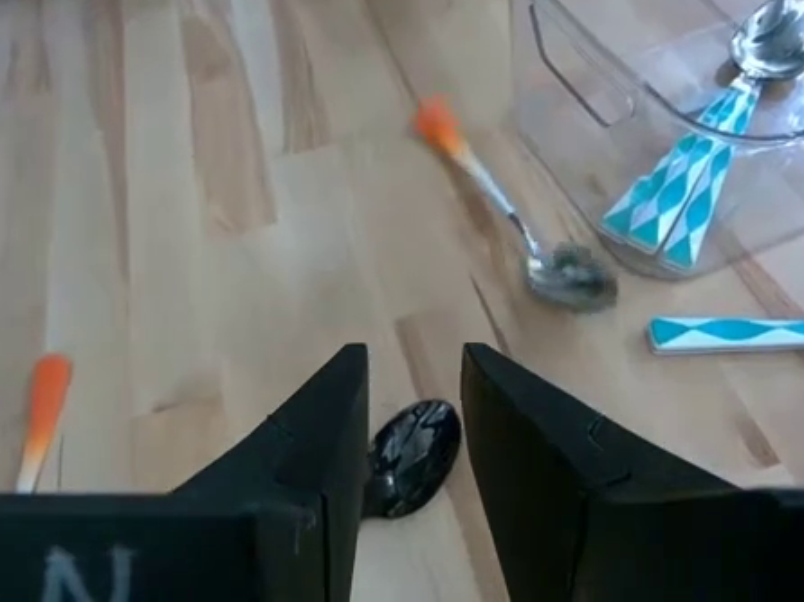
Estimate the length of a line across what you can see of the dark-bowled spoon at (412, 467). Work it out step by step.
Actual size: about 4.5 cm
Edges: (407, 515), (419, 402)
Size in pixels = sqrt((419 - 407)^2 + (515 - 402)^2) = 114 px
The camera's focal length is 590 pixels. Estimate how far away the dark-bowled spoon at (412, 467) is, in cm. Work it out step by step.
Distance from the camera = focal length * actual size / size in pixels = 590 * 4.5 / 114 = 23.3 cm
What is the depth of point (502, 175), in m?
0.331
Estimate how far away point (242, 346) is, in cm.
29.0
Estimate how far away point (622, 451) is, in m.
0.067
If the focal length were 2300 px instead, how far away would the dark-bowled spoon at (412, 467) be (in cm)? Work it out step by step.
Distance from the camera = focal length * actual size / size in pixels = 2300 * 4.5 / 114 = 90.8 cm
